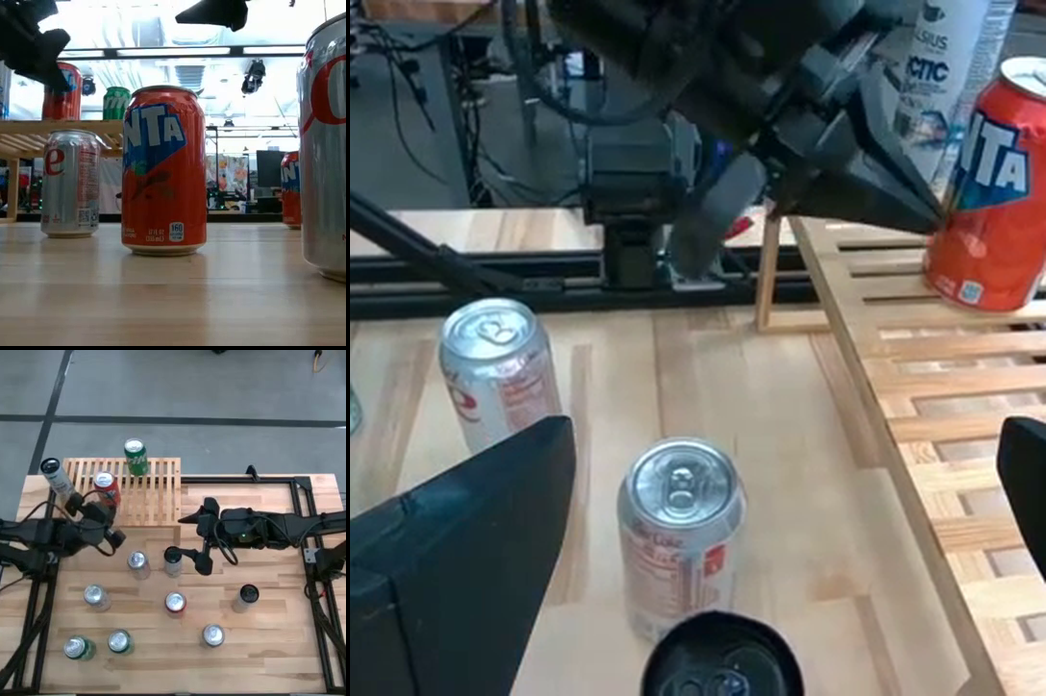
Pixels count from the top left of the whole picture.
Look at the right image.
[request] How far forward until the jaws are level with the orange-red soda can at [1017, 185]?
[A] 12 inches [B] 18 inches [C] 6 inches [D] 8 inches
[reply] D
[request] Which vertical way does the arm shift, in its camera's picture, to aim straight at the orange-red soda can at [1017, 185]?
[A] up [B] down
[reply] A
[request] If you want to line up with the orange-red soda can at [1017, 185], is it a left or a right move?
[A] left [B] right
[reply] B
